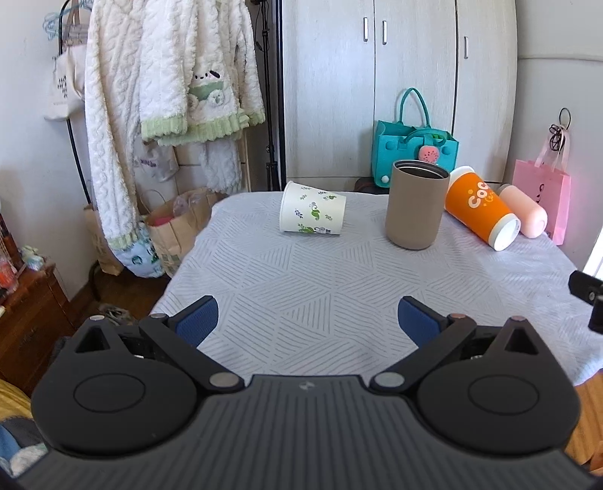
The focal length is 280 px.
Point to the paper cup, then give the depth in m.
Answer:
(311, 214), 0.353 m

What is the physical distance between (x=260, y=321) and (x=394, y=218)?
0.207 meters

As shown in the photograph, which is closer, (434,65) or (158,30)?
(158,30)

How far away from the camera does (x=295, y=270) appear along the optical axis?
0.318 metres

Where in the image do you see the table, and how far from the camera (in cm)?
(302,286), 29.6 cm

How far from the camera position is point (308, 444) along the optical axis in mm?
39

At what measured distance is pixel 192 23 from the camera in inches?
19.59

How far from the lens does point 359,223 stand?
1.350ft

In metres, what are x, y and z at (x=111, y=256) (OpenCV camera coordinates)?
(-0.890, 0.104, 1.071)

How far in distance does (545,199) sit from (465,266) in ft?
2.671

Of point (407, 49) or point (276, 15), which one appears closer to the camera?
point (276, 15)

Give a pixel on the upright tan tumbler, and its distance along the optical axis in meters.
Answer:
(415, 206), 0.316 meters

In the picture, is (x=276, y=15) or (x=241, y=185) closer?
(x=276, y=15)

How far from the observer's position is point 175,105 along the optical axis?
0.540 m

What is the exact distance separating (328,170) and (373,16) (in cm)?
65.0

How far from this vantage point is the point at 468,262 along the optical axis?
32.5 centimetres

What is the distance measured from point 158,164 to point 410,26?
3.936 feet

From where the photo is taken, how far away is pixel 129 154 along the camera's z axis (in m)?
0.740

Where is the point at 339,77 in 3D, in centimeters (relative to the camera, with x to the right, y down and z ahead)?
(12.6, -57.3, 90.6)

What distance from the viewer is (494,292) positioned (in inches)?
10.74
